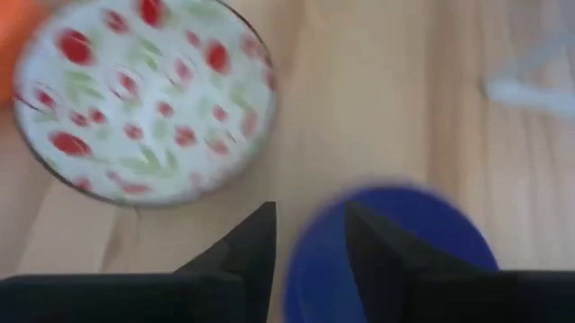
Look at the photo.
What's the distance to the white red-patterned mini bowl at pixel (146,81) from the camera position?
A) 64 mm
B) 130 mm
C) 91 mm
D) 185 mm
D
If the end effector should aim straight at the white red-patterned mini bowl, what in-plane move is needed?
A) 99 mm right; 40 mm up
B) 99 mm left; 40 mm down
C) 99 mm right; 40 mm down
D) 99 mm left; 40 mm up
D
